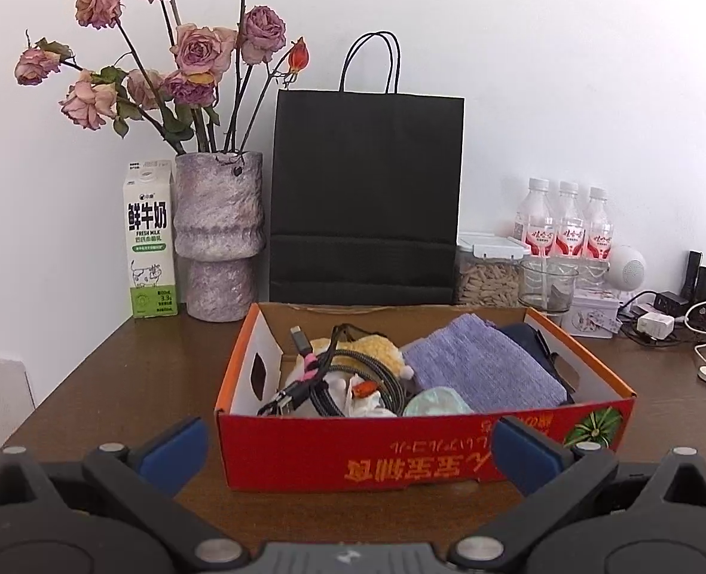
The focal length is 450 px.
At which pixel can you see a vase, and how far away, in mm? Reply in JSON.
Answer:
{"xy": [218, 239], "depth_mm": 577}

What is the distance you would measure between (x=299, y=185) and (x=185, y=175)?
0.16 meters

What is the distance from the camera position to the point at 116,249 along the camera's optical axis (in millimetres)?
696

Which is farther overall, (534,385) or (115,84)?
(115,84)

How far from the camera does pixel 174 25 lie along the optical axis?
0.59m

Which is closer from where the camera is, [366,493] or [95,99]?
[366,493]

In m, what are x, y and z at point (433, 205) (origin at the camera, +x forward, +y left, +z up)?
(0.583, -0.107, 0.108)

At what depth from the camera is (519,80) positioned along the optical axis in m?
0.64

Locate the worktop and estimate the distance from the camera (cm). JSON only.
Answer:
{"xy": [115, 388], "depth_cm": 42.3}

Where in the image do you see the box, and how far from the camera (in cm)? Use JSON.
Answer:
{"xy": [414, 463], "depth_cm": 29.6}

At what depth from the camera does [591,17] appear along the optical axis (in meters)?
0.61

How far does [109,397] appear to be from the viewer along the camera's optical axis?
406 mm

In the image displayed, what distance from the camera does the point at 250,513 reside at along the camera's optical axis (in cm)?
27.6

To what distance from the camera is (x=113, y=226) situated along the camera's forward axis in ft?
2.25

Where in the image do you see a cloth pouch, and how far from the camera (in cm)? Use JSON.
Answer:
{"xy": [480, 368], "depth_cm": 38.5}

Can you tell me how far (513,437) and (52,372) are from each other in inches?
36.57

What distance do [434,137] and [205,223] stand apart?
321 millimetres

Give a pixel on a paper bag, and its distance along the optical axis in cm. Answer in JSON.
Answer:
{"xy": [366, 197], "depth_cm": 58.5}

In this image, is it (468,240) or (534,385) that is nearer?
(534,385)

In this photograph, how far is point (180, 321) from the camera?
0.62 metres

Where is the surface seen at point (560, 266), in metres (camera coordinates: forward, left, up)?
(0.592, -0.297, 0.031)

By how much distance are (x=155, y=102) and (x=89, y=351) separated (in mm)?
484
